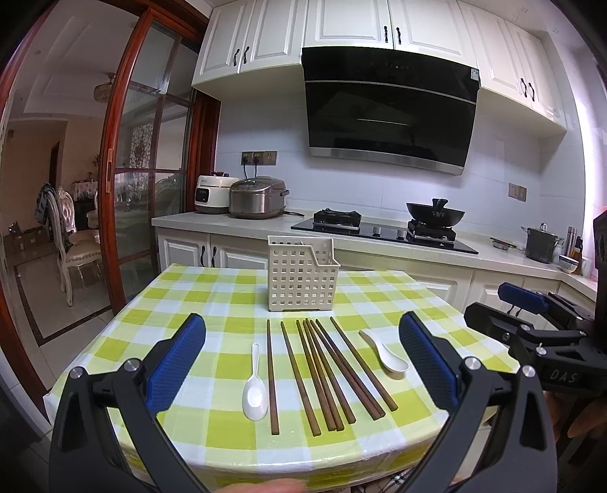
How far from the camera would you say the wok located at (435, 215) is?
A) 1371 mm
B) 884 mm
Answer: B
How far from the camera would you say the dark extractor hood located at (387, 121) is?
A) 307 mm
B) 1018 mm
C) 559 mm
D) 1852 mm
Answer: B
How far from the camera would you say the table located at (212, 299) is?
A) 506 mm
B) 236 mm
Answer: A
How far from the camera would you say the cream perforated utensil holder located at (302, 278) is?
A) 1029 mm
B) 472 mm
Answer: B
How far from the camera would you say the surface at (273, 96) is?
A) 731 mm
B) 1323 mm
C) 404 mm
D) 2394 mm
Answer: B
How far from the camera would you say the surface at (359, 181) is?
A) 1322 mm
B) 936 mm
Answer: A
